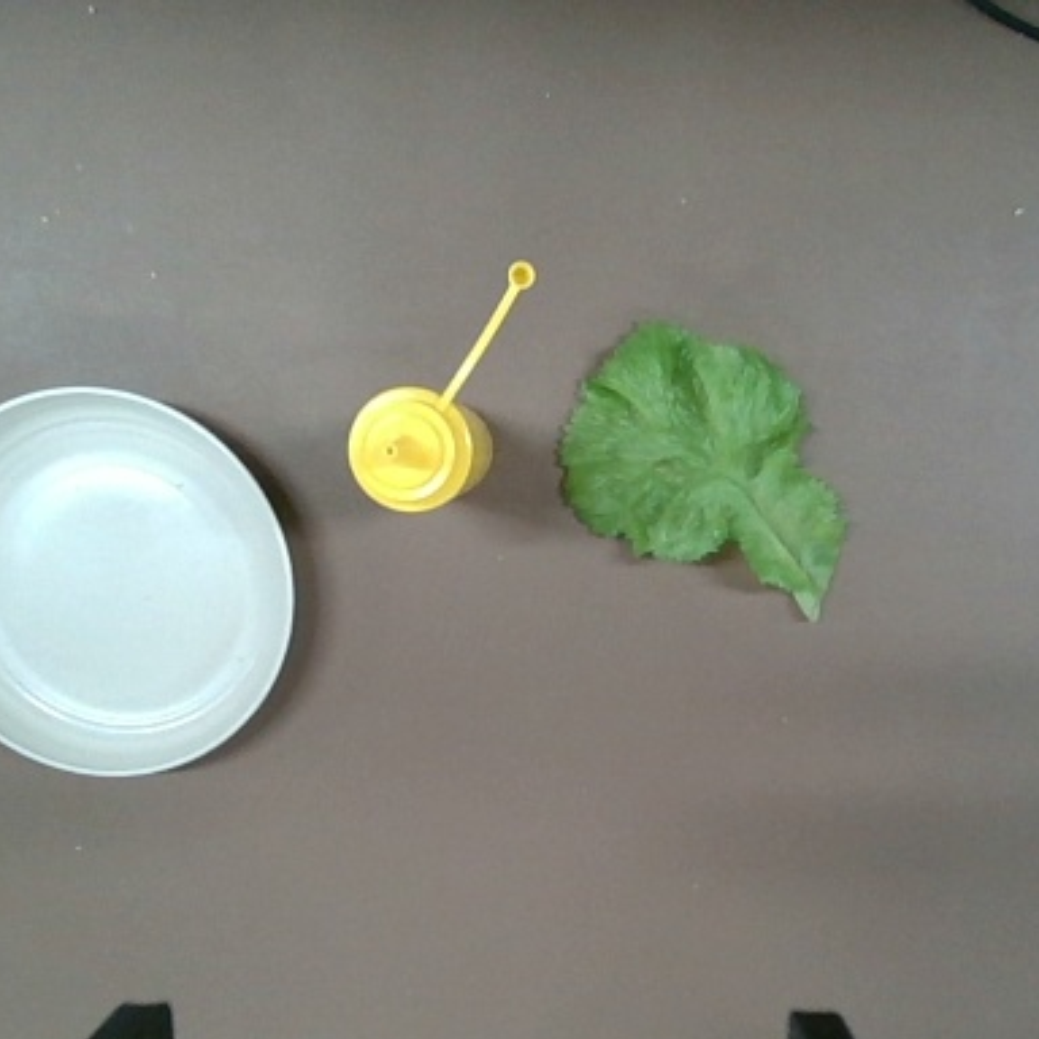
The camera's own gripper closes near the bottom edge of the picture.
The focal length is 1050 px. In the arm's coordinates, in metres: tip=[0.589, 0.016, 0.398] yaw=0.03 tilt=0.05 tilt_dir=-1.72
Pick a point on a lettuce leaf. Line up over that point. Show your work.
Lettuce leaf: pixel (688, 426)
Going straight down, the gripper lands at: (537, 644)
Gap right in the image ≈ 0.076 m
Gap up in the image ≈ 0.113 m
Image right, in the arm's axes = (cos(yaw), sin(yaw)) = (cos(0.03), sin(0.03)) = (1.000, 0.030)
Image up, in the arm's axes = (-sin(yaw), cos(yaw)) = (-0.030, 1.000)
Move = gap right * image right + gap up * image up = 0.076 * (1.000, 0.030) + 0.113 * (-0.030, 1.000) = (0.073, 0.115) m
Goal = tip + move = (0.589, 0.016) + (0.073, 0.115) = (0.662, 0.131) m
Length of the move = sqrt(0.073^2 + 0.115^2) = 0.136 m
Lined up before the move (within 0.02 m)? 0.136 >= 0.02, so no
